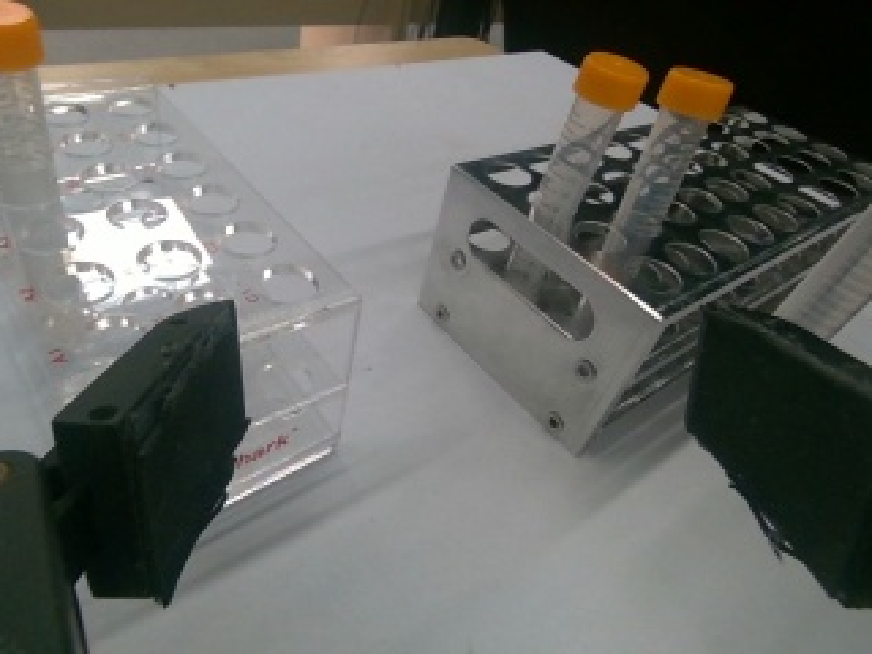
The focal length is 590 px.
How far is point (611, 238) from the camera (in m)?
0.21
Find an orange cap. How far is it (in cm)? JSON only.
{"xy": [611, 77], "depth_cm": 18.1}
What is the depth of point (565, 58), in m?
1.33
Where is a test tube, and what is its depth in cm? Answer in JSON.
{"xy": [693, 91], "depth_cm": 18.7}
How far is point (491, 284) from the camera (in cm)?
23.6
